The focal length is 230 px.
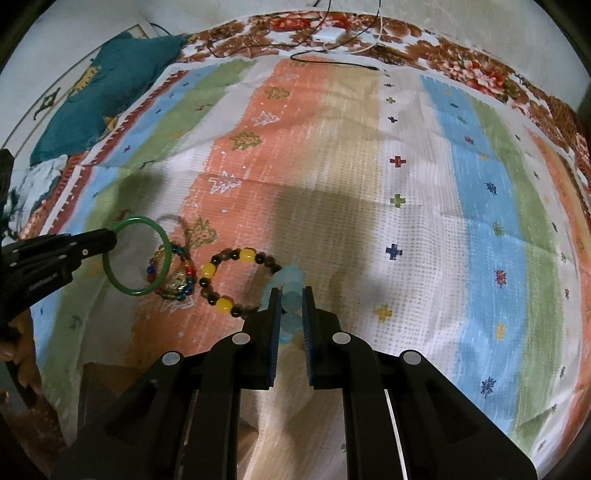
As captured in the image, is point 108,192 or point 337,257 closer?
point 337,257

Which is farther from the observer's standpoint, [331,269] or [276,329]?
[331,269]

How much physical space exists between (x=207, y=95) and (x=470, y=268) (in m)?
0.505

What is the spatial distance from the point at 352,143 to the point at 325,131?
41 mm

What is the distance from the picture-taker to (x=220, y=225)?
223 millimetres

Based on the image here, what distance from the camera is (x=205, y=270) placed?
0.197 meters

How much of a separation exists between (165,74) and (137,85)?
95mm

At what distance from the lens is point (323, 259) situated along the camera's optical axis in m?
0.200

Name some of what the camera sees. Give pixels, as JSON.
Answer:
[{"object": "pale blue bead bracelet", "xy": [290, 295]}, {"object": "yellow-and-brown bracelet", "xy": [225, 280]}]

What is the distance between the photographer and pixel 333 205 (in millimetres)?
222

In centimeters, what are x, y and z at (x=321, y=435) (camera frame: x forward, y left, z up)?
(12.8, -2.1, -15.1)

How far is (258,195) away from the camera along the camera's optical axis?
0.234 m

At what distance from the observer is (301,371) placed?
0.158 m

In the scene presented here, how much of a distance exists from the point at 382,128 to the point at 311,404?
0.334 meters

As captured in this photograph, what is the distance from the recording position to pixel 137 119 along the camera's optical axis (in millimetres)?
371

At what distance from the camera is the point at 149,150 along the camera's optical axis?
0.300 meters

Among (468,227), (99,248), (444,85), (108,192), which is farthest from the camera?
(444,85)

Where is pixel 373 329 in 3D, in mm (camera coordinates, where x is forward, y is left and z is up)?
(168, -64, -71)
